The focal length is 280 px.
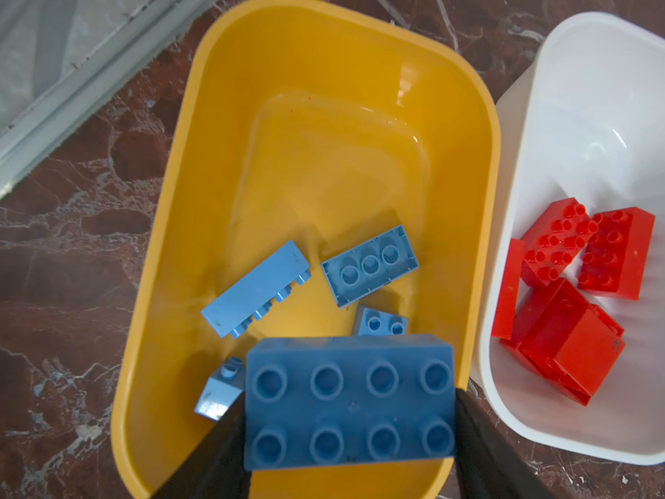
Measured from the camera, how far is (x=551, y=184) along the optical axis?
220 millimetres

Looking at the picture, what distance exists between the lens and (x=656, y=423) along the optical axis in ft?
0.544

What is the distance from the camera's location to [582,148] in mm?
223

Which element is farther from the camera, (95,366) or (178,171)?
(95,366)

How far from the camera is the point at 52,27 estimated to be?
0.217 m

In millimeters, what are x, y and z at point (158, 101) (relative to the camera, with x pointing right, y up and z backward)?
(-117, 94, -200)

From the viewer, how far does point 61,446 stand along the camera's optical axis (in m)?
0.188

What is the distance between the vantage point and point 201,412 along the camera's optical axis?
0.532 ft

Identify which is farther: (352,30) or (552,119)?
(552,119)

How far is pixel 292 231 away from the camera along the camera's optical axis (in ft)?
0.659

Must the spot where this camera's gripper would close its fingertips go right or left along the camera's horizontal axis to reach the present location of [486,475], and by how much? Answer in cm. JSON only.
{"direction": "right", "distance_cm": 3.1}

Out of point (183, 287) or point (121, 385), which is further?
point (183, 287)

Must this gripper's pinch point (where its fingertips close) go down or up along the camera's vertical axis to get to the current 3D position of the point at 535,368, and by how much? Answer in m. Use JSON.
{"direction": "down", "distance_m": 0.029}

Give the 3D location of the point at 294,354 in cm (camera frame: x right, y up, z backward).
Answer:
(-1.1, -2.8, -8.2)

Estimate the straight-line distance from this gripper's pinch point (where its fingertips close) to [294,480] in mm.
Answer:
100

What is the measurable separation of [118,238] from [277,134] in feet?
0.403

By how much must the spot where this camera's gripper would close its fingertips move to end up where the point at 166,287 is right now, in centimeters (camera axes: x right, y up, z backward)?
(-8.6, 3.3, -4.8)

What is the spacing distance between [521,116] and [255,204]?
17.6 cm

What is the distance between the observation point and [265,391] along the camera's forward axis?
0.265 feet

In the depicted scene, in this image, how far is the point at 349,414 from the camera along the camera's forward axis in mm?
79

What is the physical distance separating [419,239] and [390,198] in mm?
36

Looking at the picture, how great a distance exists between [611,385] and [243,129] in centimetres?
31.7

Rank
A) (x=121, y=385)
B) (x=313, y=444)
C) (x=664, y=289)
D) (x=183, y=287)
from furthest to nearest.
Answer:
(x=664, y=289)
(x=183, y=287)
(x=121, y=385)
(x=313, y=444)

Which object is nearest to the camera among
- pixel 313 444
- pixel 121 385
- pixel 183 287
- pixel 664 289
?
pixel 313 444

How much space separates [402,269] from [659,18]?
13.42 inches

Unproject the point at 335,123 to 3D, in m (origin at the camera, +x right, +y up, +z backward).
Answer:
(0.003, 0.086, -0.205)

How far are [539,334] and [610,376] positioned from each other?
7.9 cm
